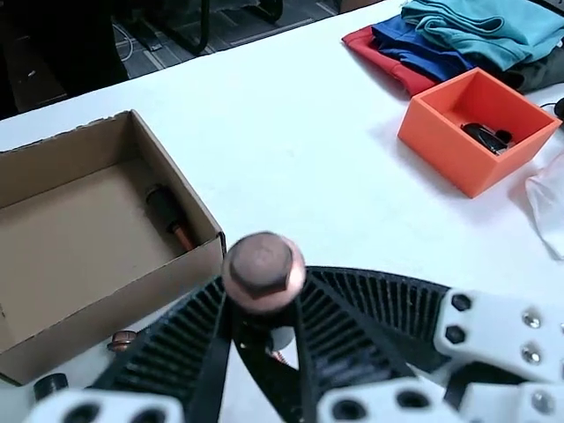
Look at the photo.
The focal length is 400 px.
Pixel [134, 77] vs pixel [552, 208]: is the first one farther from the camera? yes
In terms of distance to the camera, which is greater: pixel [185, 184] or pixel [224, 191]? pixel [224, 191]
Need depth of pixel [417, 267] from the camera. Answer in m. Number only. 0.325
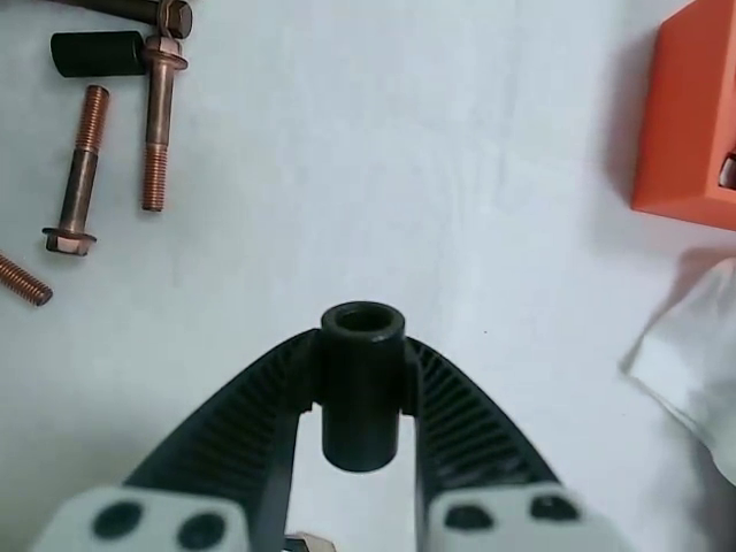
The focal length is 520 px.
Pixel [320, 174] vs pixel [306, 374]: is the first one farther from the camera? yes
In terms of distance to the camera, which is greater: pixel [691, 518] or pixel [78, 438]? pixel [691, 518]
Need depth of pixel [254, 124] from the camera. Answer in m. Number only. 0.243
